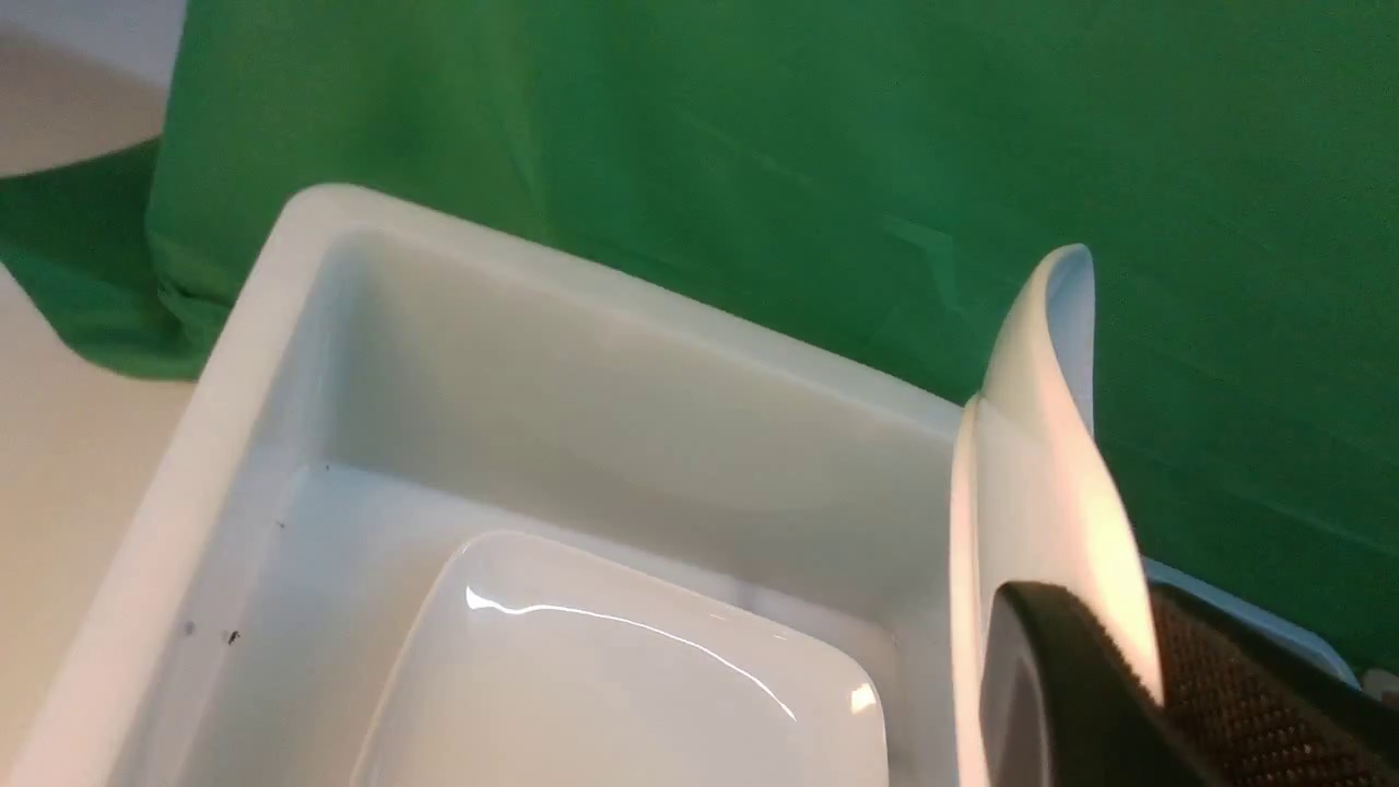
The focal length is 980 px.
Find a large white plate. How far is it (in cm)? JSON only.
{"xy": [585, 676], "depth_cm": 44.6}
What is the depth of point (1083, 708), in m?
0.090
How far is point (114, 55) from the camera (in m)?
0.570
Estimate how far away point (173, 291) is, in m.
0.482
